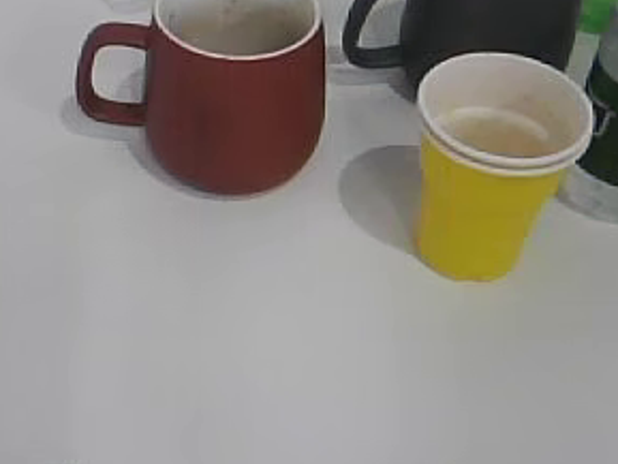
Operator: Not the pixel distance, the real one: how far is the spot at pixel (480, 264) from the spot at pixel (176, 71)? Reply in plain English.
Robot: Roughly 15.9 cm in a straight line.
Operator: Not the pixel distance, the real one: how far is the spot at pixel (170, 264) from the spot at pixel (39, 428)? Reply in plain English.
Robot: Roughly 10.3 cm in a straight line.
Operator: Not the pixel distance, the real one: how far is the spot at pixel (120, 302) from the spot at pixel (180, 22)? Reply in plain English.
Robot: Roughly 13.6 cm in a straight line.
